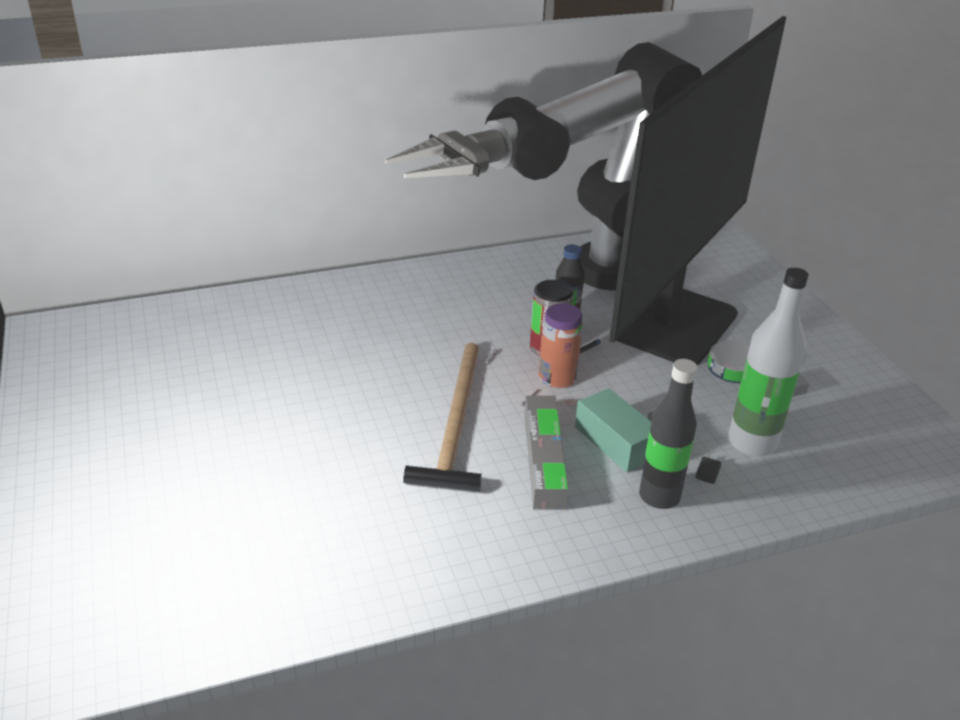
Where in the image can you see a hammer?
[451,437]

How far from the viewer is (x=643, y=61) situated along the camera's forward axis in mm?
1650

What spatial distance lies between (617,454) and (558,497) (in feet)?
0.448

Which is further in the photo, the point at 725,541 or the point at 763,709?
the point at 763,709

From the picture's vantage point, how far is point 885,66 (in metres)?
4.902

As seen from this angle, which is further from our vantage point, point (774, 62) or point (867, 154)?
point (867, 154)

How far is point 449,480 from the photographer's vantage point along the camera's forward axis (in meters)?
1.371

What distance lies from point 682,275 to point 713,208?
12.6cm

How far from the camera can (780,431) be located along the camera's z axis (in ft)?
4.756

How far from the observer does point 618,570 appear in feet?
4.181

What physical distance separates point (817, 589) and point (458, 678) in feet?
2.716

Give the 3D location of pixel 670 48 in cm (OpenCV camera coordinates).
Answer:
(37.1, -60.7, 188.5)

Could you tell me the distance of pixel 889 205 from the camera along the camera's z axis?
11.995ft

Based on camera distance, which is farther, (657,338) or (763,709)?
(763,709)

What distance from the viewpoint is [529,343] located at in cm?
168.2

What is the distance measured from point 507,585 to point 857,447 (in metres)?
0.616

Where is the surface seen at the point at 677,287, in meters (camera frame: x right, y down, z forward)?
(0.346, -0.127, 1.696)

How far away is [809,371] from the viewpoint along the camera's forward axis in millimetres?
1642

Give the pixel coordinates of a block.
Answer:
[614,428]
